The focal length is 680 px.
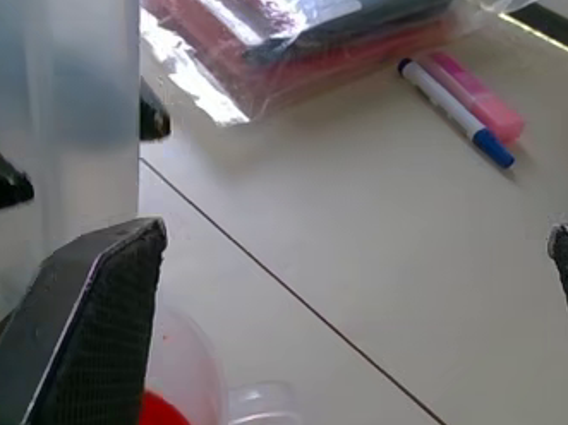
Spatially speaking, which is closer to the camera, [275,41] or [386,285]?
[386,285]

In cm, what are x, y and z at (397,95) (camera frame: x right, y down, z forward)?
(8.7, -9.0, 52.5)

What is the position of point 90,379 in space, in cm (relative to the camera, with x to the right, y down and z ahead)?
(-2.0, 1.7, 6.9)

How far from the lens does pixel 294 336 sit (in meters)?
0.35

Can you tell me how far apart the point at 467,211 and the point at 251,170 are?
14.2cm

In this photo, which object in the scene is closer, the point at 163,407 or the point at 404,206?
the point at 163,407

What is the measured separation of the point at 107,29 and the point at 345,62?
410 mm

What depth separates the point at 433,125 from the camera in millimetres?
502

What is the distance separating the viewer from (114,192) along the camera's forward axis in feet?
0.49

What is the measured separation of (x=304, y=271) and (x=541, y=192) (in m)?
0.18

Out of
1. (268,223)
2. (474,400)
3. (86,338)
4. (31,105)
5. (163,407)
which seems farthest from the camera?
(268,223)

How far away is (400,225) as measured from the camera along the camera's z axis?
16.64 inches

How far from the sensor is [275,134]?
1.549 ft

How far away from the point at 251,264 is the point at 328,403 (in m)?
0.09

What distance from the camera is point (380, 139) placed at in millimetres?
482

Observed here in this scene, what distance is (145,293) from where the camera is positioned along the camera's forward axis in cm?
9.5

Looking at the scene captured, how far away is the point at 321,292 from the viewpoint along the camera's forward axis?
37.7 centimetres

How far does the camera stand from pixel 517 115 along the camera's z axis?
500 mm

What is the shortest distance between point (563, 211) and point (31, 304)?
43.5 cm

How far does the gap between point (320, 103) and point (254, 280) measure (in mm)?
180

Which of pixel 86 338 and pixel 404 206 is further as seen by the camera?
pixel 404 206

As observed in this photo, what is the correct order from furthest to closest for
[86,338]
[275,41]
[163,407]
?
1. [275,41]
2. [163,407]
3. [86,338]

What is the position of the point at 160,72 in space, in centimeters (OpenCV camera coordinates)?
(-9.2, -10.5, 50.7)
